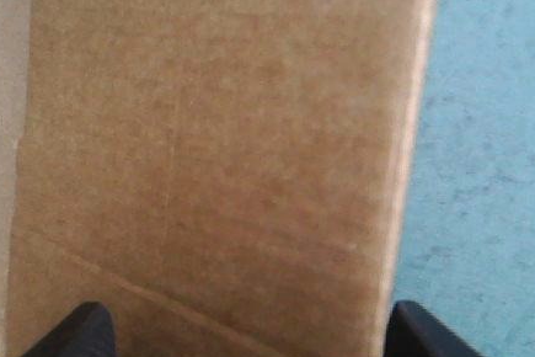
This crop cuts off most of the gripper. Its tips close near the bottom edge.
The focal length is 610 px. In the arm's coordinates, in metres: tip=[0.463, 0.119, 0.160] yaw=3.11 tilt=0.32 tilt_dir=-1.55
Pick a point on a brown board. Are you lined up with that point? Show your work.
Brown board: at (228, 67)
Going straight down, the gripper lands at: (245, 345)
Offset right in the image: about -0.004 m
Offset up in the image: about 0.053 m
Image right, in the arm's axes = (cos(yaw), sin(yaw)) = (cos(3.11), sin(3.11)) = (-1.000, 0.032)
Image up, in the arm's axes = (-sin(yaw), cos(yaw)) = (-0.032, -1.000)
Move = offset right * image right + offset up * image up = -0.004 * (-1.000, 0.032) + 0.053 * (-0.032, -1.000) = (0.002, -0.053) m
Target = tip + move = (0.463, 0.119) + (0.002, -0.053) = (0.465, 0.066) m
Distance to move = sqrt(0.002^2 + (-0.053)^2) = 0.053 m
Lined up (within 0.02 m)? 0.053 >= 0.02, so no
